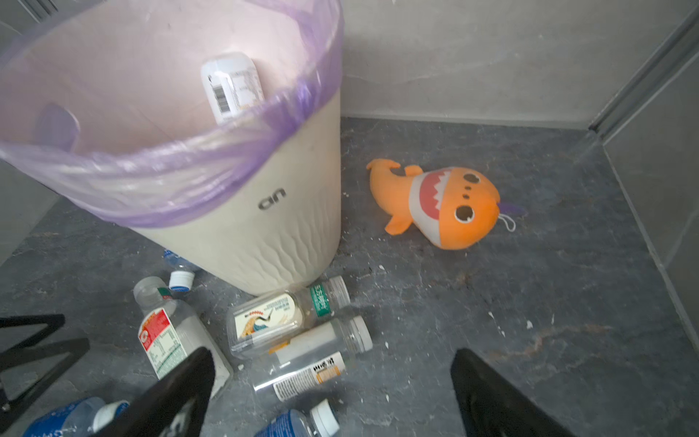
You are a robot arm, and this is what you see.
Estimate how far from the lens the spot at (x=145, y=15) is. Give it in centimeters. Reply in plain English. Measured from the camera, the spot at (x=145, y=15) is 26.2 centimeters away.
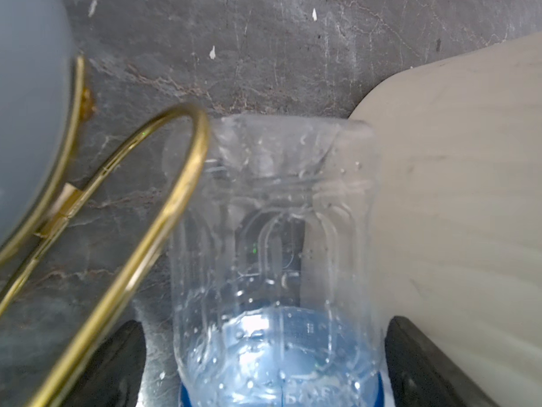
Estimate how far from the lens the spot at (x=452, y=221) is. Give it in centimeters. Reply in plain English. Measured from the camera, the spot at (x=452, y=221) is 9.1 centimeters away.
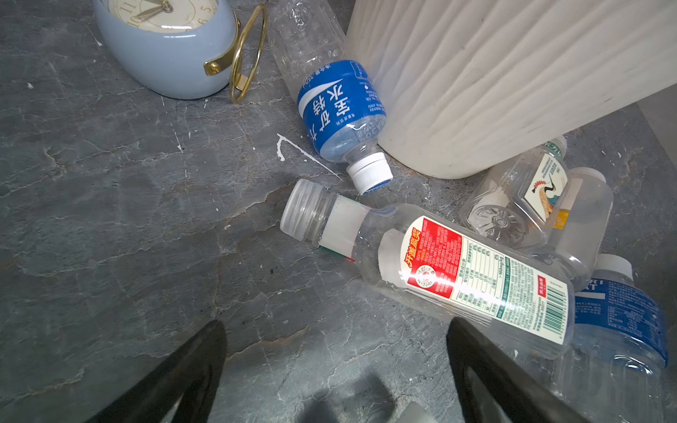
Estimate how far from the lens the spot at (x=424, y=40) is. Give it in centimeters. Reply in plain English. Measured from the camera, the spot at (x=424, y=40) is 15.1 centimeters away.
